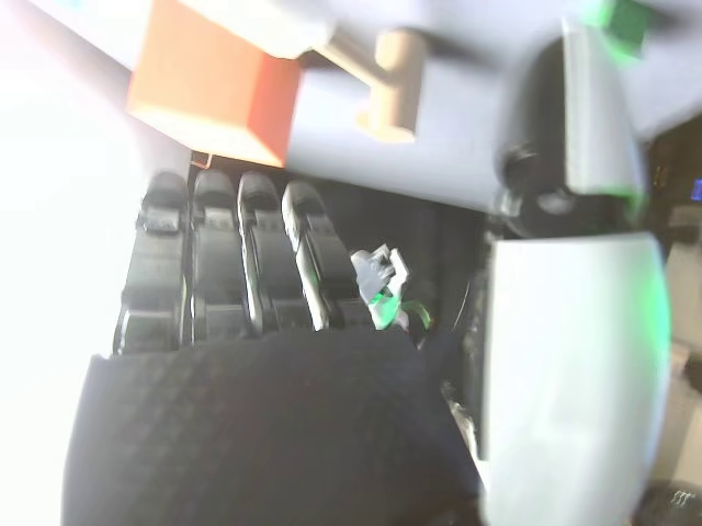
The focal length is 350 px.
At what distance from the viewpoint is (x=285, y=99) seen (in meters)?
0.31

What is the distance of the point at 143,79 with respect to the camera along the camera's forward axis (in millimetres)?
260

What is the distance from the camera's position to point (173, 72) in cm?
25.9
